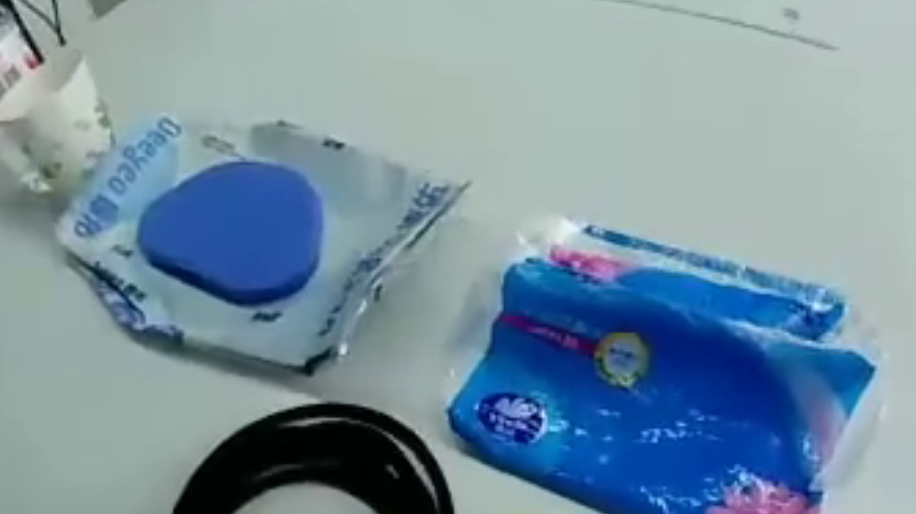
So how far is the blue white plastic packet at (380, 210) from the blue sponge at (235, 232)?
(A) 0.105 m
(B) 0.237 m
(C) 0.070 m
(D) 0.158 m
(C) 0.070 m
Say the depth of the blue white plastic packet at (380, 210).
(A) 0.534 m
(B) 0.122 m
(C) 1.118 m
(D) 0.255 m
(D) 0.255 m
